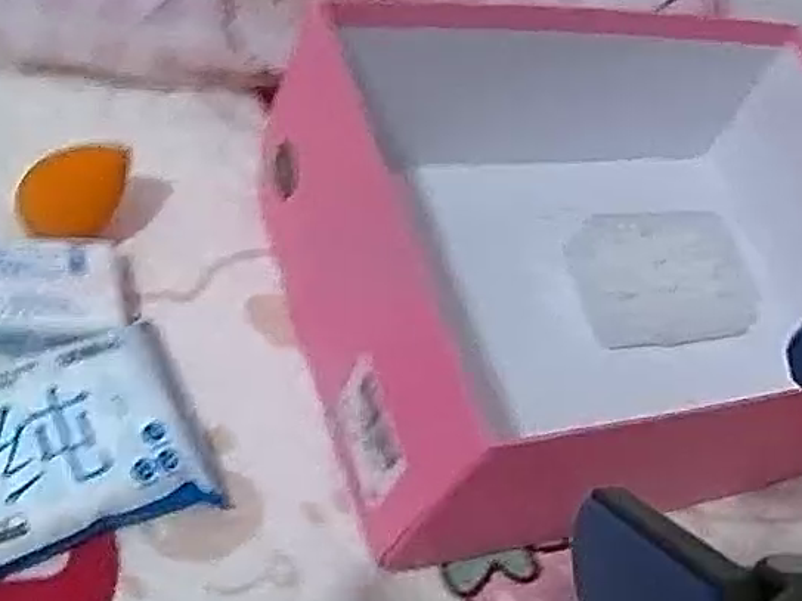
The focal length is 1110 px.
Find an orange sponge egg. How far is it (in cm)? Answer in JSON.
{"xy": [65, 189], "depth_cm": 45.9}
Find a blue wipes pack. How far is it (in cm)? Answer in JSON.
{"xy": [42, 462], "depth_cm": 39.9}
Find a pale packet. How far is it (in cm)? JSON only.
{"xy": [653, 278], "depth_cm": 51.7}
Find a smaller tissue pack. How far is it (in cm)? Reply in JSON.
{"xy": [18, 294], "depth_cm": 43.9}
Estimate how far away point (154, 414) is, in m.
0.418
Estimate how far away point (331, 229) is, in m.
0.435
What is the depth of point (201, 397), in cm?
45.4
